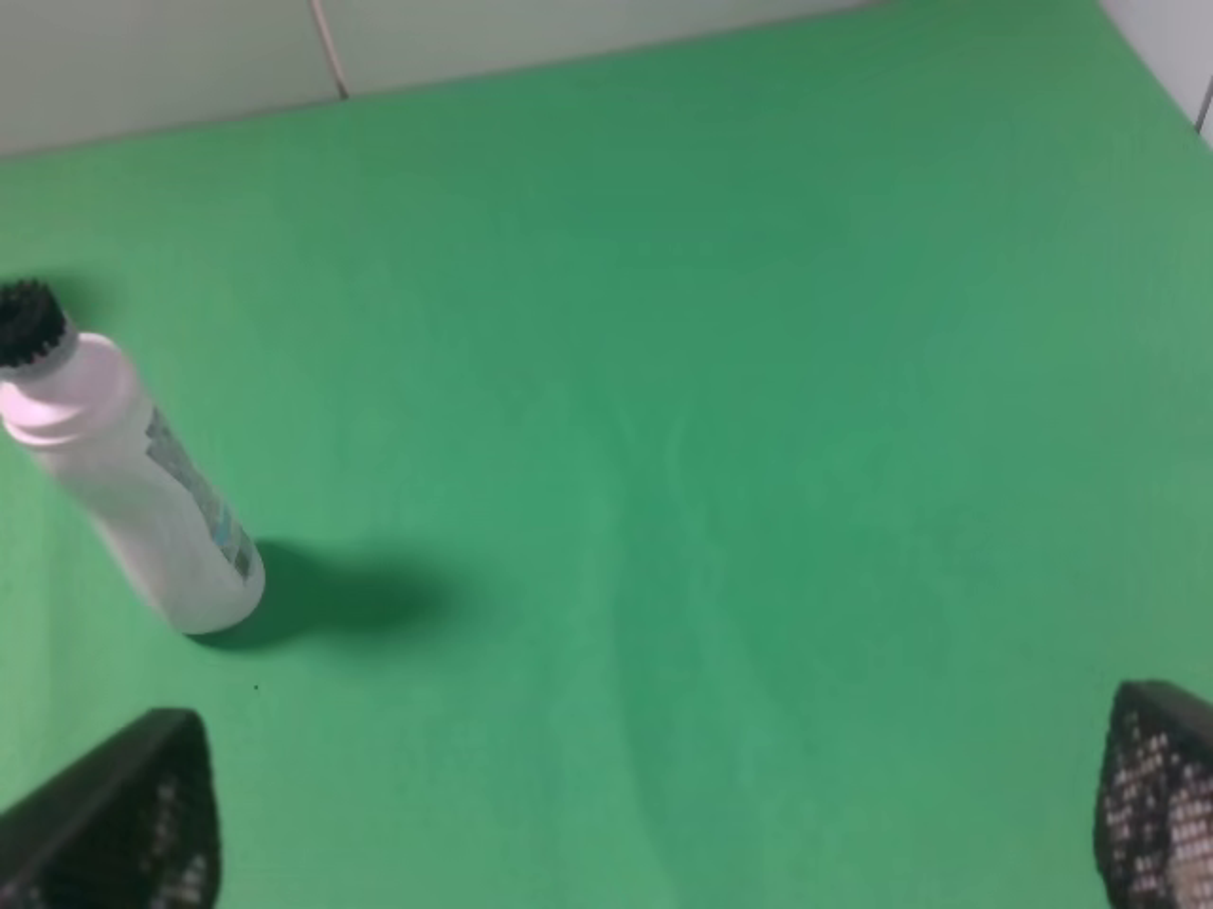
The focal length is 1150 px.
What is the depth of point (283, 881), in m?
0.37
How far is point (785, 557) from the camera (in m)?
0.43
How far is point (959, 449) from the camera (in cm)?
45.9
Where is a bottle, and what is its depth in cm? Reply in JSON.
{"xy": [131, 476], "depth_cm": 35.6}
